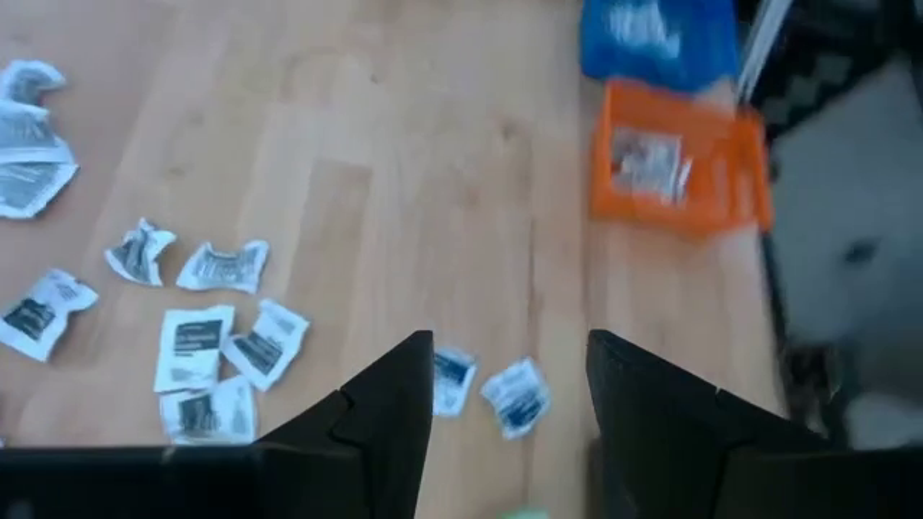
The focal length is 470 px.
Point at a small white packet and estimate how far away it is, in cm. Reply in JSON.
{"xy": [196, 329], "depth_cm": 32.0}
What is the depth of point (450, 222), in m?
0.391
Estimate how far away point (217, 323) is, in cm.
32.3
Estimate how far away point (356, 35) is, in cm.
43.7
